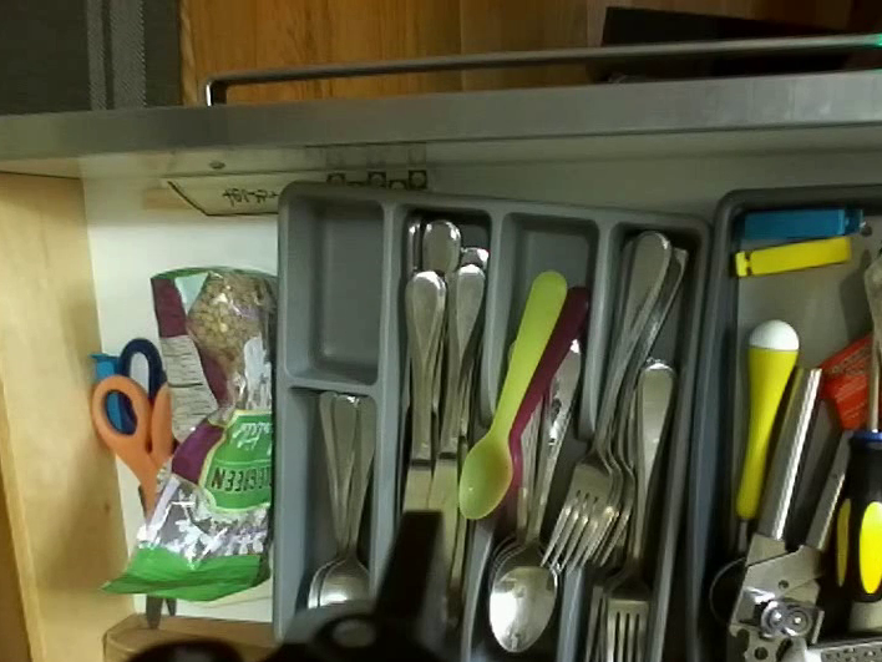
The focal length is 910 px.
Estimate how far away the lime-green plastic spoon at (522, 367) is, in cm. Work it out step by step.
Actual span ≈ 16.1 cm
Edge pixels: (472, 519), (554, 271)
Span in pixels = √((554 − 472)² + (519 − 271)²) = 261 px
Depth = focal length × actual span / span in pixels = 910 × 16.1 / 261 = 56.1 cm
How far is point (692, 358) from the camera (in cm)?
51.4
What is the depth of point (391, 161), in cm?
47.2
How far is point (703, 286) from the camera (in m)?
0.504
